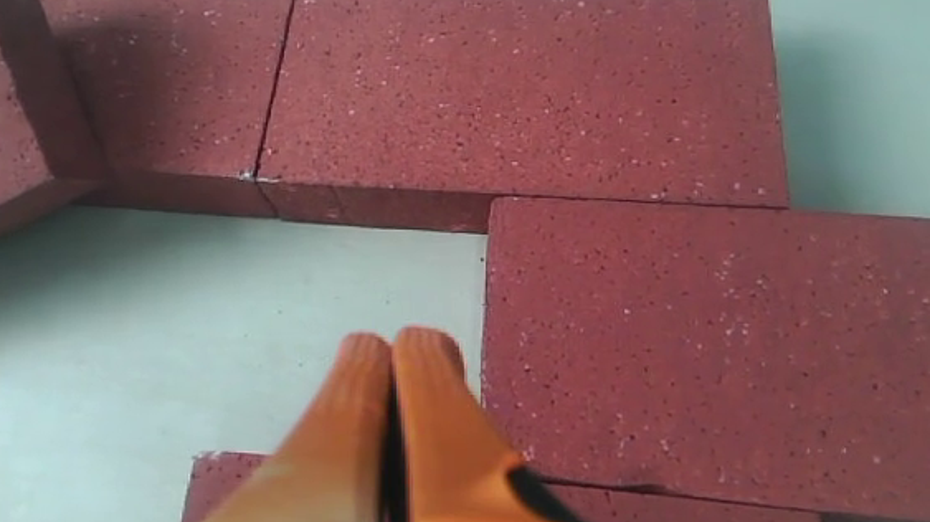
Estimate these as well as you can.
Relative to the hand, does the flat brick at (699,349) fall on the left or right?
right
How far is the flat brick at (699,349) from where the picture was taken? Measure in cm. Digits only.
32.1
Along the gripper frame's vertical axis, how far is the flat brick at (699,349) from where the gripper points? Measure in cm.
down: 10.4
